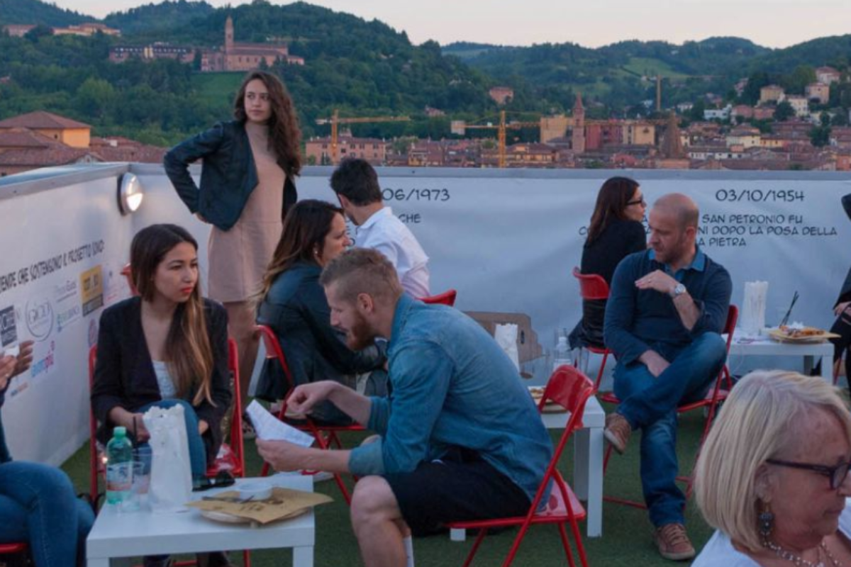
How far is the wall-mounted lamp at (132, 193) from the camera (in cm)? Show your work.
Endpoints: (127, 172), (127, 214)
True size ≈ 26.5 cm
Size in pixels = 214 − 172 = 42 px
Focal length ≈ 1180 px
Distance = focal length × true size / size in pixels = 1180 × 26.5 / 42 = 744.5 cm
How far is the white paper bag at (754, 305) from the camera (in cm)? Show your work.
Endpoints: (756, 280), (751, 337)
True size ≈ 32.0 cm
Size in pixels = √((756 − 751)² + (337 − 280)²) = 57 px
Distance = focal length × true size / size in pixels = 1180 × 32.0 / 57 = 662.5 cm
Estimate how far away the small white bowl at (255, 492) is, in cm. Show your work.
Endpoints: (238, 492), (272, 490)
True size ≈ 9.7 cm
Size in pixels = √((272 − 238)² + (492 − 490)²) = 34 px
Distance = focal length × true size / size in pixels = 1180 × 9.7 / 34 = 336.6 cm
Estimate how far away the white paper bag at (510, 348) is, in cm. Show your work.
Endpoints: (514, 323), (517, 371)
True size ≈ 20.5 cm
Size in pixels = √((517 − 514)² + (371 − 323)²) = 48 px
Distance = focal length × true size / size in pixels = 1180 × 20.5 / 48 = 504.0 cm
